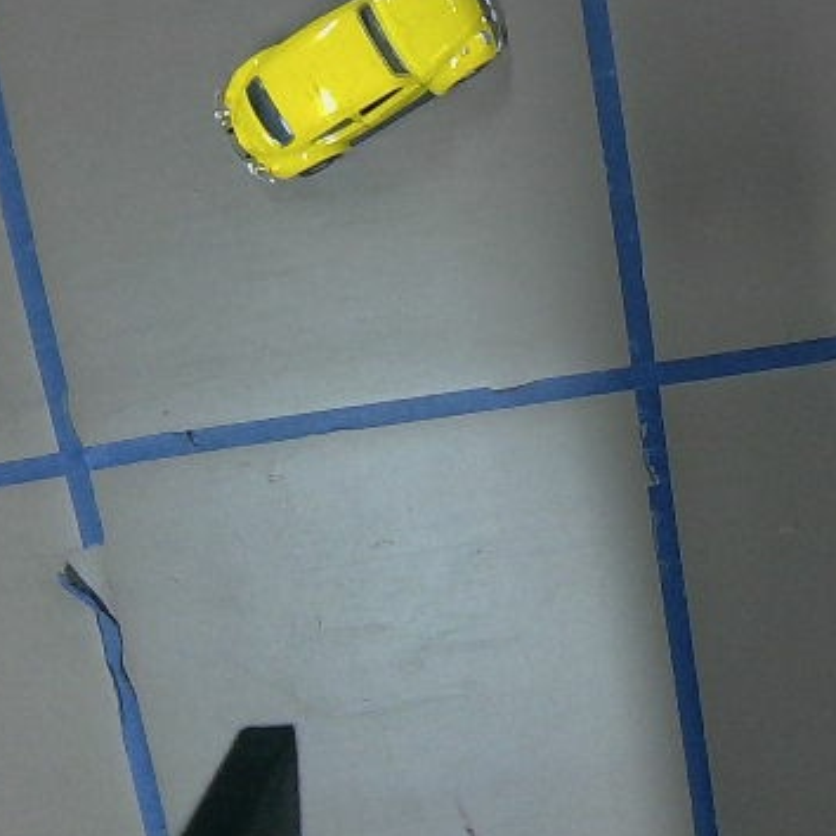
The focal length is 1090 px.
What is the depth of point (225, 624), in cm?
46.9
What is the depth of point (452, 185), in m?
0.438
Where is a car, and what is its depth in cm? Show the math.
Location: (364, 67)
Endpoints: (326, 13), (393, 119)
Apparent size = sqrt((393 - 326)**2 + (119 - 13)**2) = 125 px
Physical size ~ 4.4 cm
Depth = focal length * physical size / apparent size = 1090 * 4.4 / 125 = 38.4 cm
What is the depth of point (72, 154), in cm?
43.7
